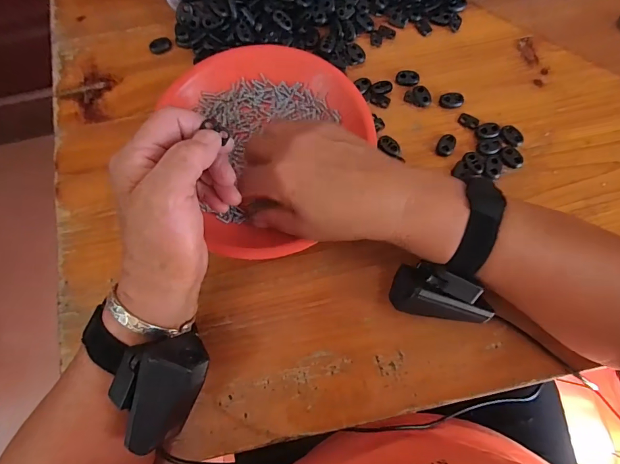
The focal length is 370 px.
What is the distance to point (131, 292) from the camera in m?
0.217

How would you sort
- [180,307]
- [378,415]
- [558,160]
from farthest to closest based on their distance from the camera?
[558,160]
[378,415]
[180,307]

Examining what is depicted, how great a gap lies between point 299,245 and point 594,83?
32.8 centimetres

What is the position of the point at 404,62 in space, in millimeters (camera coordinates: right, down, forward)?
(93, -167, 359)

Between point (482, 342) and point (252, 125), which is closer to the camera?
point (482, 342)

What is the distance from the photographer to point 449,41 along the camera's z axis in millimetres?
366

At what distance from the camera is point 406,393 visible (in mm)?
287

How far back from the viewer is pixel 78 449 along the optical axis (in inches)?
8.69

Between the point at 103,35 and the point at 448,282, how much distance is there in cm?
41.2

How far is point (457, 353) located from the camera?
11.59 inches

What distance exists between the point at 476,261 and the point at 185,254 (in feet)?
0.615

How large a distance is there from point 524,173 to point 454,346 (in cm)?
16.4

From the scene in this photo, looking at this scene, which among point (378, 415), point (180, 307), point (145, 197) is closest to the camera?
point (145, 197)

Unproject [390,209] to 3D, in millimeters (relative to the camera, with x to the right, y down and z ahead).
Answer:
(53, -14, 238)

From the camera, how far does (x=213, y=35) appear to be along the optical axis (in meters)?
0.354

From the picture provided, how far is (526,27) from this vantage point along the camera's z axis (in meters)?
0.373

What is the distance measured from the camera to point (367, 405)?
0.284 metres

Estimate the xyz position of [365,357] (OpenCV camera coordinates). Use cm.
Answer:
(4.5, 10.1, 29.4)

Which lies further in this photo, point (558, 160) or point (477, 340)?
point (558, 160)

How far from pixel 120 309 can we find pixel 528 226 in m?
0.255

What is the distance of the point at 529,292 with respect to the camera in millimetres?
243

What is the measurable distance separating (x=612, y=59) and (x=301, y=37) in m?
0.307
